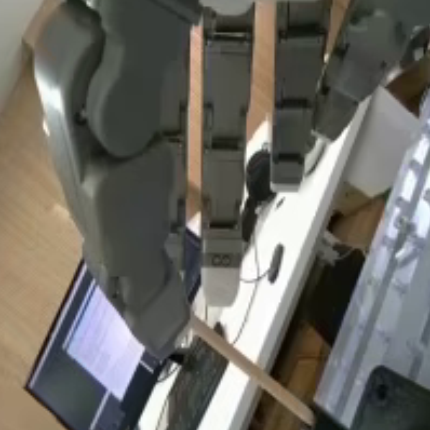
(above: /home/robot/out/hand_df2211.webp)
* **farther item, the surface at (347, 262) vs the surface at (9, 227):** The surface at (9, 227)
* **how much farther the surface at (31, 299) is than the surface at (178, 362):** 1.4 m
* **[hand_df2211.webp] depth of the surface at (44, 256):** 2.4 m
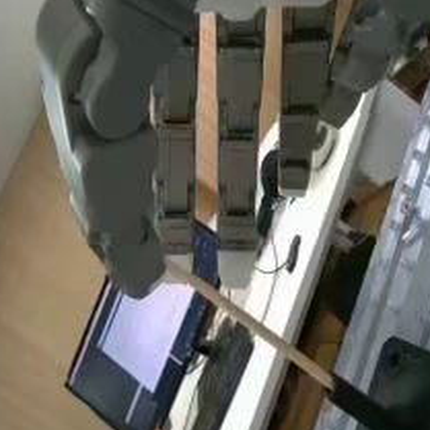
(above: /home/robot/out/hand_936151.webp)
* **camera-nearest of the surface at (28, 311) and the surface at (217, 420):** The surface at (217, 420)
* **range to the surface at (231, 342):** 0.7 m
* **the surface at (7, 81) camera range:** 2.0 m
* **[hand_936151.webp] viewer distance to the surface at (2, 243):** 2.4 m
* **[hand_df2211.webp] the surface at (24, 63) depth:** 2.4 m
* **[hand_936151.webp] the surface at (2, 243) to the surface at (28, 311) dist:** 0.5 m
